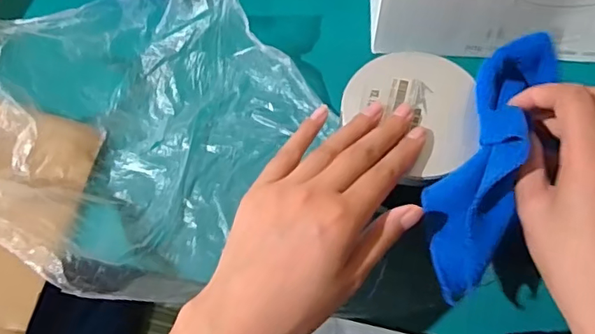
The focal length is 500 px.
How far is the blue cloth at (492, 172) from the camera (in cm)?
31.4
